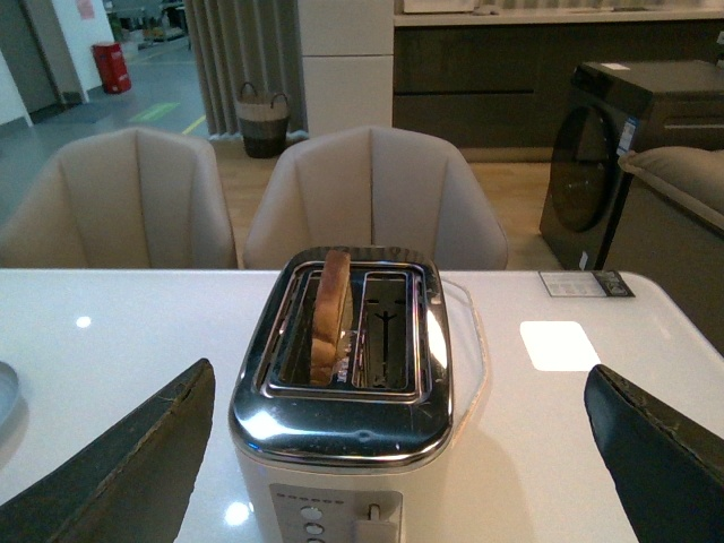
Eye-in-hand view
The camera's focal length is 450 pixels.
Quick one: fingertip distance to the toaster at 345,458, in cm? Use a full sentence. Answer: From the end effector fingertips to the toaster at 345,458 it is 18.7 cm.
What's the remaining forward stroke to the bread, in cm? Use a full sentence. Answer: Looking down the gripper's axis, the fingertips are behind the bread by 20.8 cm.
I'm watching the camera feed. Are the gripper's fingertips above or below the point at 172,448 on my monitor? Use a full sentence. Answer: In the image, the gripper's fingertips are above the point at 172,448.
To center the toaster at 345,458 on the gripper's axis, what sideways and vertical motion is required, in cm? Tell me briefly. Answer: You'd move 1.8 cm left and 15.7 cm down.
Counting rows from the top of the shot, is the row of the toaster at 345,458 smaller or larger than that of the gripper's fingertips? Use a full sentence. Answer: The row number is larger for the toaster at 345,458.
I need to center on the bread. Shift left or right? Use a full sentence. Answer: The side of the gripper that the bread is on is the left.
